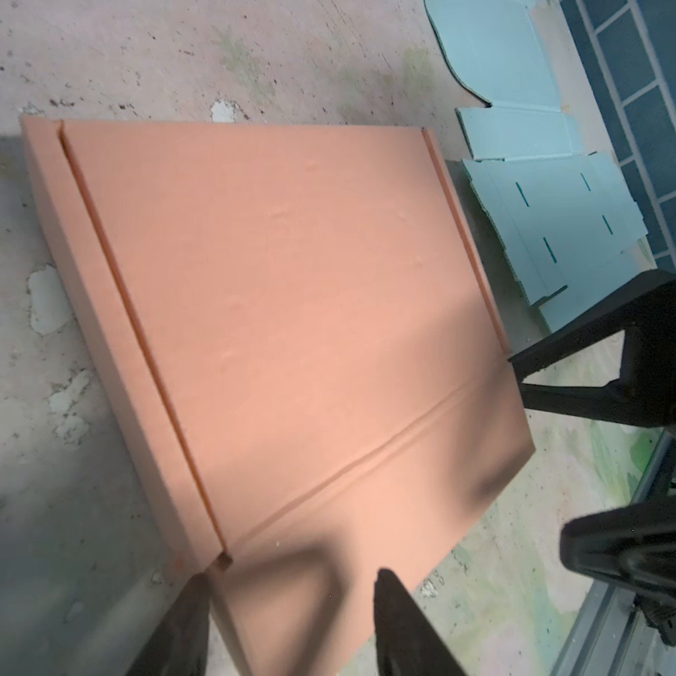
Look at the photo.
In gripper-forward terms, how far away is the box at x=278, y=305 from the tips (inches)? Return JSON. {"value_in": 1.7}
